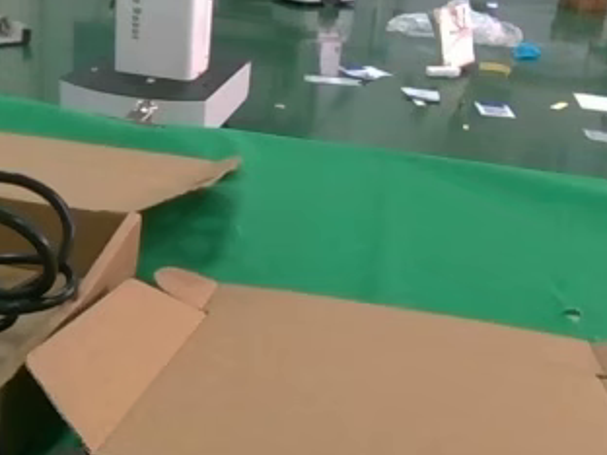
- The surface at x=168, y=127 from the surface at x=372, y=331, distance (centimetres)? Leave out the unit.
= 39.2
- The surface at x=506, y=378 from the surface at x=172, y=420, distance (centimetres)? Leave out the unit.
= 18.4
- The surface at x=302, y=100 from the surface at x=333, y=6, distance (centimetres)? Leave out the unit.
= 220.6
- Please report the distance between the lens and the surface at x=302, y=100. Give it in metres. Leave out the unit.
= 3.536
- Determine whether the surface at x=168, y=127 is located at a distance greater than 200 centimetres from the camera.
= No.
